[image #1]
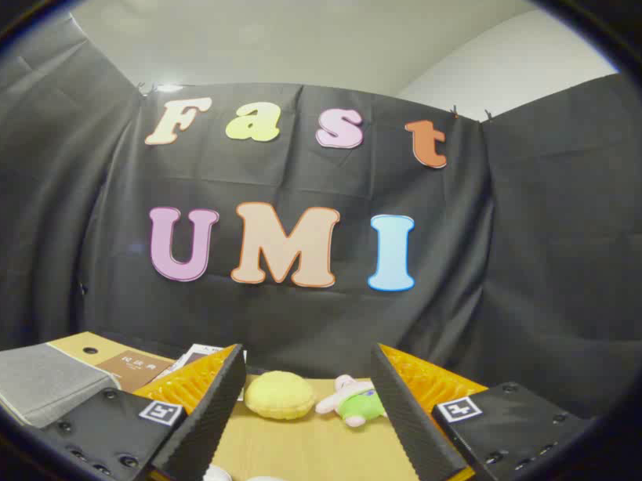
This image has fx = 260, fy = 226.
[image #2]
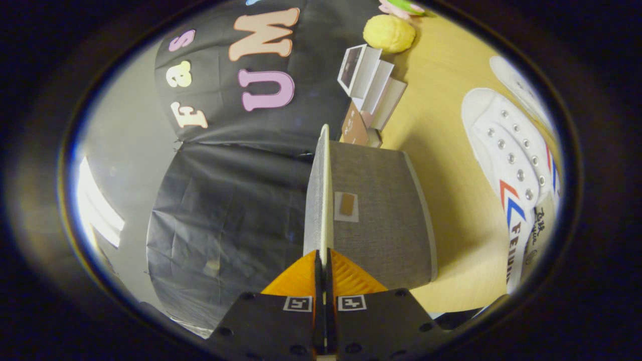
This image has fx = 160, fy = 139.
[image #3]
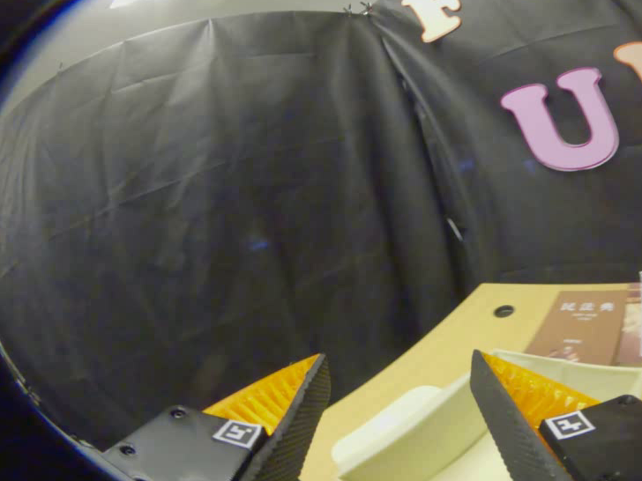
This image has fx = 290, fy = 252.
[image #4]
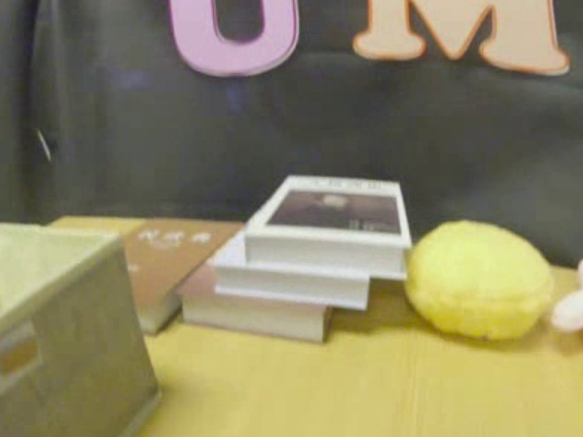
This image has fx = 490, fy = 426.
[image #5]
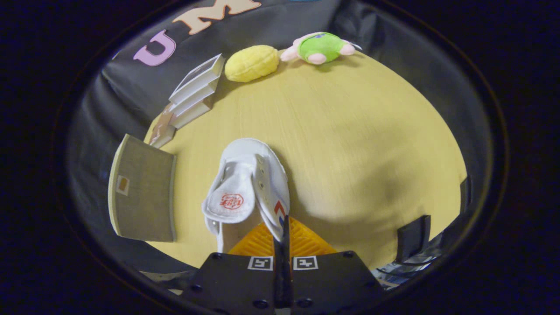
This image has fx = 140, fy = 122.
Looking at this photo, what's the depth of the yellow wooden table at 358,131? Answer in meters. roughly 0.198 m
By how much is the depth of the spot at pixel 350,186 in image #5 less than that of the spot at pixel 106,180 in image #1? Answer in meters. 0.680 m
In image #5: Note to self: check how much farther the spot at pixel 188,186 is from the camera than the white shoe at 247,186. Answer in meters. roughly 0.147 m
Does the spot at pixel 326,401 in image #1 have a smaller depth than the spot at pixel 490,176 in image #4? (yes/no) yes
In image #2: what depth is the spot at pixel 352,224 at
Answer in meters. roughly 0.181 m
